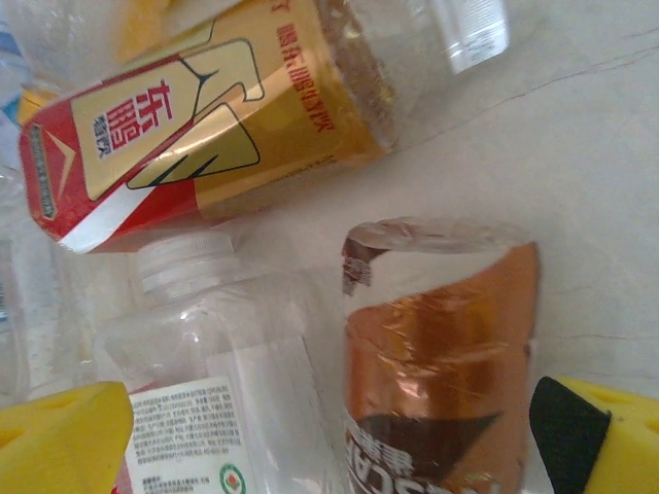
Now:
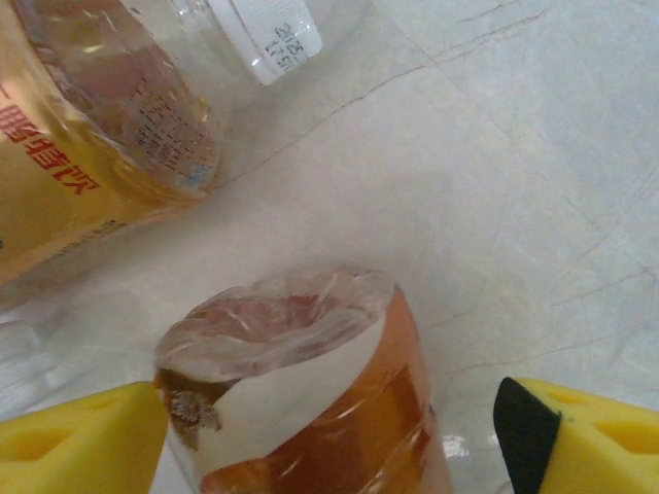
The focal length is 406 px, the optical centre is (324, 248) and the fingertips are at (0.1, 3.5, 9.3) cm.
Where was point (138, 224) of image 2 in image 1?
[341, 164]
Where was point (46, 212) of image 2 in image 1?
[296, 141]
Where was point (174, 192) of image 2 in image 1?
[374, 142]
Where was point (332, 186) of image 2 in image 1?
[483, 165]
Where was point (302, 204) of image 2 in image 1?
[455, 176]
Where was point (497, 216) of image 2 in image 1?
[632, 207]
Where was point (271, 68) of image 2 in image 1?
[464, 61]
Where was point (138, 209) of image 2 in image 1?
[348, 151]
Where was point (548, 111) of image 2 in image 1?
out of view
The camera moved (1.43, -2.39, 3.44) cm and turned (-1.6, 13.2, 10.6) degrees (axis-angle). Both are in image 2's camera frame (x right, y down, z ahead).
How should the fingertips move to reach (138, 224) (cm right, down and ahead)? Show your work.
Match in image 1: (341, 164)
Lens distortion: small
Without the rotation = (341, 164) rotated by (1.6, -13.2, -10.6) degrees = (229, 157)
Shift in x = 229 − 138 = 91 px
Pixels from centre = 229 − 324 = -95 px
Depth = (focal length × move right − pixels from centre × move ahead) / shift = (406 × 1.43 − (-95) × 3.44) / 91 = (580.58 − (-326.8)) / 91 = 907.38 / 91 = 10.0 cm
Right of the camera = (x − centre x) × depth / focal length = (138 − 324) × 10.0 / 406 = -4.6 cm
Down from the camera = (y − centre y) × depth / focal length = (224 − 248) × 10.0 / 406 = -0.6 cm
From the fingertips = (right, down, depth) − fingertips = (-4.6, -0.6, 10.0) − (0.1, 3.5, 9.3) = (-4.7, -4.1, 0.7) cm
Would the fingertips close on that exact spot? no
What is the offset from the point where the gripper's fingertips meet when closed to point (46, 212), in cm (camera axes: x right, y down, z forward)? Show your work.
Match in image 1: (296, 141)
Lens distortion: small
Without the rotation = (296, 141) rotated by (1.6, -13.2, -10.6) degrees = (177, 139)
Shift in x = 177 − 46 = 131 px
Pixels from centre = 177 − 324 = -147 px
Depth = (focal length × move right − pixels from centre × move ahead) / shift = (406 × 1.43 − (-147) × 3.44) / 131 = (580.58 − (-505.68)) / 131 = 1086.26 / 131 = 8.3 cm
Right of the camera = (x − centre x) × depth / focal length = (46 − 324) × 8.3 / 406 = -5.7 cm
Down from the camera = (y − centre y) × depth / focal length = (212 − 248) × 8.3 / 406 = -0.7 cm
From the fingertips = (right, down, depth) − fingertips = (-5.7, -0.7, 8.3) − (0.1, 3.5, 9.3) = (-5.8, -4.2, -1.0) cm
Would the fingertips close on that exact spot? no
